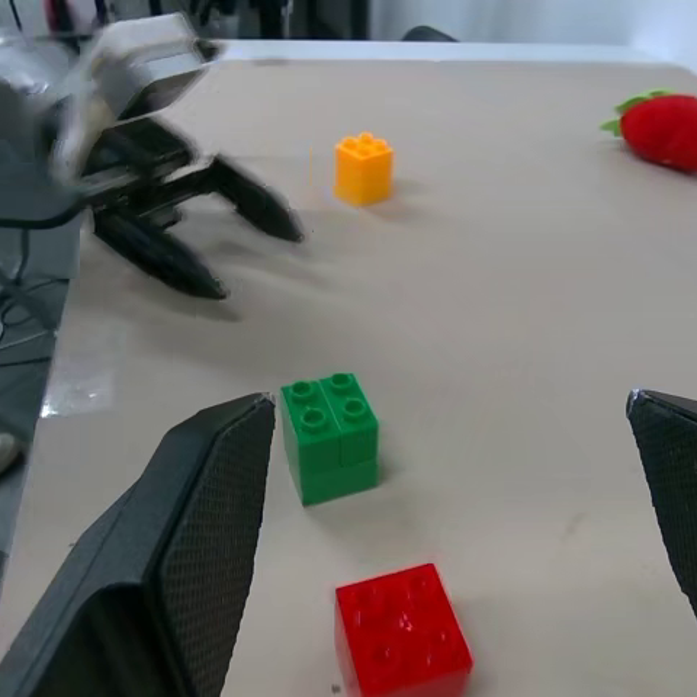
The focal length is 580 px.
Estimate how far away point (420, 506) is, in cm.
21.9
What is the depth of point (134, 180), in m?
0.310
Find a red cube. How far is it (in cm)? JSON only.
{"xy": [401, 633], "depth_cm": 14.9}
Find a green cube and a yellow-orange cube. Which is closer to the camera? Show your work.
Green cube: at (330, 437), depth ≈ 20.0 cm
Yellow-orange cube: at (365, 166), depth ≈ 38.8 cm
Compare the depths: 20.0 < 38.8
Answer: green cube
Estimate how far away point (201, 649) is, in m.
0.066
